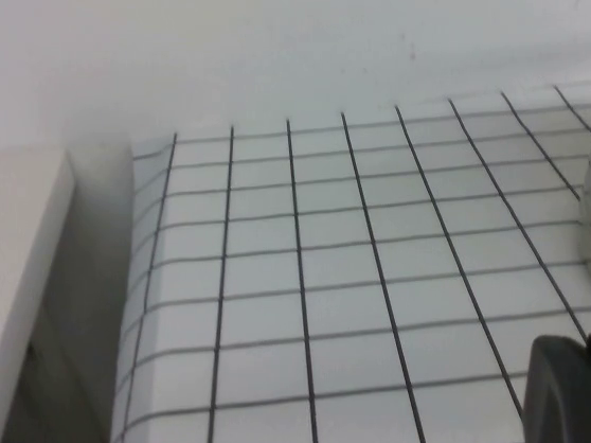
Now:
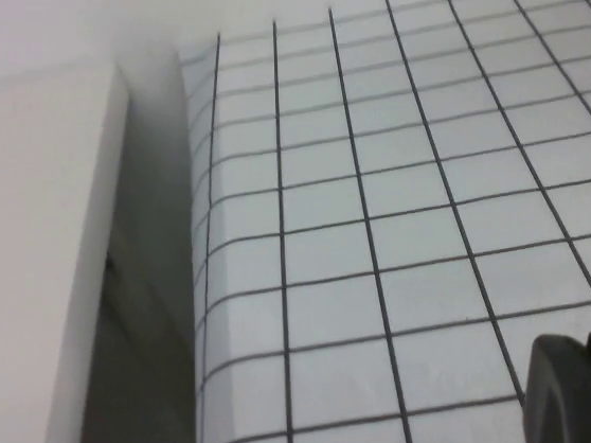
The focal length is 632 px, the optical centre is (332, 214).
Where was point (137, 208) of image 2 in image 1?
[68, 297]
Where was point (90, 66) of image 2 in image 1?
[38, 151]
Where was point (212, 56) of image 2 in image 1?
[165, 154]
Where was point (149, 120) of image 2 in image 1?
[93, 209]
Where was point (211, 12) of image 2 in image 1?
[169, 110]
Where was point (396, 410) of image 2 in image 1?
out of view
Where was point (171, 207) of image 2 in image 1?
[105, 298]
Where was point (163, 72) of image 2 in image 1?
[113, 163]
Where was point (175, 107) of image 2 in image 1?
[122, 198]
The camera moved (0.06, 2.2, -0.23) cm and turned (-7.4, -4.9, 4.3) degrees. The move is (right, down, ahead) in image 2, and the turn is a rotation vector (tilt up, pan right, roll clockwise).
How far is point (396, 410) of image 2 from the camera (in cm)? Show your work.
Same point in image 1: out of view, so can't triangulate
Depth by eye ≈ 27.4 cm
